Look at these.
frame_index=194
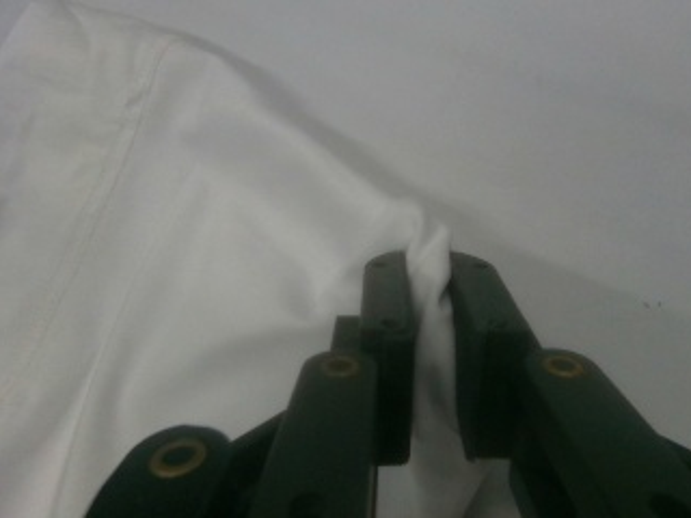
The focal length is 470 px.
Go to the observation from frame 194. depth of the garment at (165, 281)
146 mm

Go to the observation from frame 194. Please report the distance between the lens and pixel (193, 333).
129 mm

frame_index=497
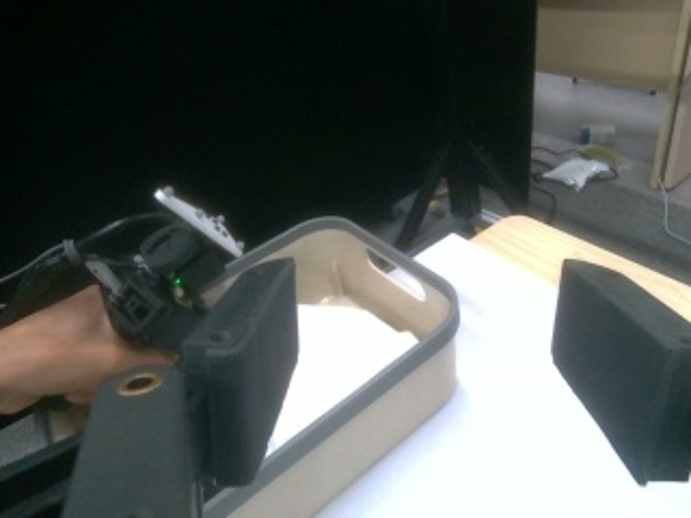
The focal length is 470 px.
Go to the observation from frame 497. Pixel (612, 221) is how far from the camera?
1484 mm

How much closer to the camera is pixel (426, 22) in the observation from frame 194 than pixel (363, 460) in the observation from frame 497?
163 mm

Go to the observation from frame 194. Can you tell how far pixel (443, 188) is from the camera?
130 mm

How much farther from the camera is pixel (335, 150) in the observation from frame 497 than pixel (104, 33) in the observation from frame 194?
1170 mm

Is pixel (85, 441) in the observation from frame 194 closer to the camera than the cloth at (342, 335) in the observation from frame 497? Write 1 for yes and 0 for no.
1

